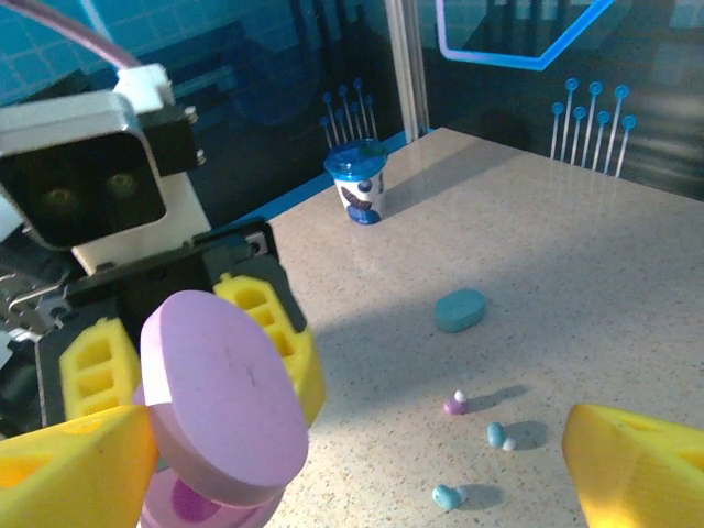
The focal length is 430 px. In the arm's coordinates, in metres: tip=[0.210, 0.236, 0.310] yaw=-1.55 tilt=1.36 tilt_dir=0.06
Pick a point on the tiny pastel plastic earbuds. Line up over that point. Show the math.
Tiny pastel plastic earbuds: pixel (453, 405)
Going straight down, the gripper lands: below the image
Offset right in the image ≈ 0.038 m
Offset up in the image ≈ 0.187 m
Image right, in the arm's axes = (cos(yaw), sin(yaw)) = (cos(-1.55), sin(-1.55)) = (0.021, -1.000)
Image up, in the arm's axes = (-sin(yaw), cos(yaw)) = (1.000, 0.021)
Move = offset right × image right + offset up × image up = 0.038 × (0.021, -1.000) + 0.187 × (1.000, 0.021) = (0.188, -0.034) m
Target = tip + move = (0.210, 0.236) + (0.188, -0.034) = (0.398, 0.202) m
Length of the move = √(0.188² + (-0.034)²) = 0.191 m
Lined up already (within 0.02 m)? 0.191 ≥ 0.02, so no
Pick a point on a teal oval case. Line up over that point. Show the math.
Teal oval case: pixel (460, 309)
Going straight down, the gripper lands: below the image
Offset right in the image ≈ 0.065 m
Offset up in the image ≈ 0.296 m
Image right, in the arm's axes = (cos(yaw), sin(yaw)) = (cos(-1.55), sin(-1.55)) = (0.021, -1.000)
Image up, in the arm's axes = (-sin(yaw), cos(yaw)) = (1.000, 0.021)
Move = offset right × image right + offset up × image up = 0.065 × (0.021, -1.000) + 0.296 × (1.000, 0.021) = (0.297, -0.059) m
Target = tip + move = (0.210, 0.236) + (0.297, -0.059) = (0.507, 0.177) m
Length of the move = √(0.297² + (-0.059)²) = 0.303 m
Lined up already (within 0.02 m)? 0.303 ≥ 0.02, so no
